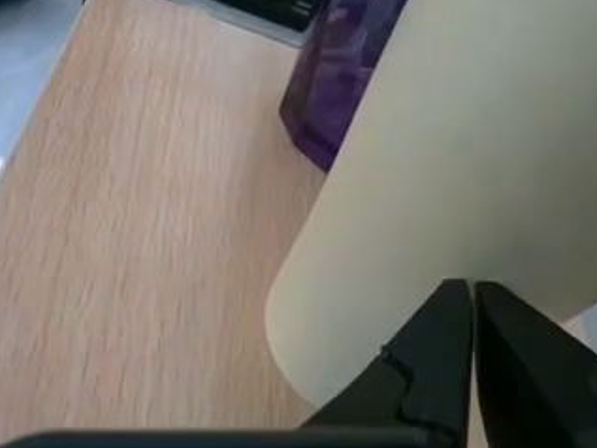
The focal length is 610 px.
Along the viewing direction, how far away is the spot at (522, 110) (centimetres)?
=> 8.5 centimetres
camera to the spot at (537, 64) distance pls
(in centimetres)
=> 7.9 centimetres
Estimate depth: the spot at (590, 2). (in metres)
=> 0.070 metres
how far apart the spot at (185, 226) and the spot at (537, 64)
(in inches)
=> 5.3 inches
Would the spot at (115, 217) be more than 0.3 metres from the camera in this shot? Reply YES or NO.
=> NO
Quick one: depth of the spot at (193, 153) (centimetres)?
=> 21.0 centimetres
